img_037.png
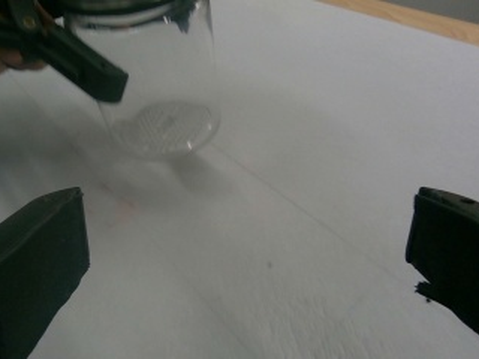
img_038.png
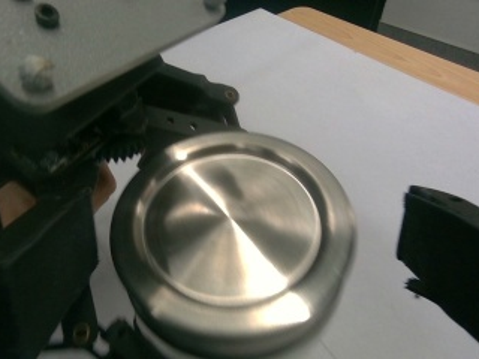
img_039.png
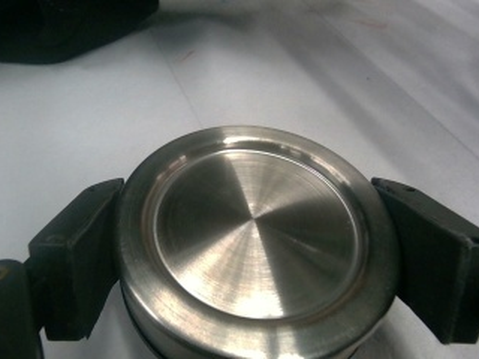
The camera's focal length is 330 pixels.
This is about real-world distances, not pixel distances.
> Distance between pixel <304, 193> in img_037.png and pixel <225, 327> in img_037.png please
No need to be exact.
Around 0.11 metres
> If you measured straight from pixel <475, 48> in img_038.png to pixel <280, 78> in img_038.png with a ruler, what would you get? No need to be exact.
Around 1.74 metres
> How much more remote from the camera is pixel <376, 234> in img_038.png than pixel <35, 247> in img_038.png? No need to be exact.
Around 0.19 metres
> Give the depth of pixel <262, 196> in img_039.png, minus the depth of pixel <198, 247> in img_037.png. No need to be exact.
-0.14 metres
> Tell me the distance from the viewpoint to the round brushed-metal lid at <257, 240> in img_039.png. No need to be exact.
Around 0.07 metres
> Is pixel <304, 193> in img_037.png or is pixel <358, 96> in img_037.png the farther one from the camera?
Pixel <358, 96> in img_037.png
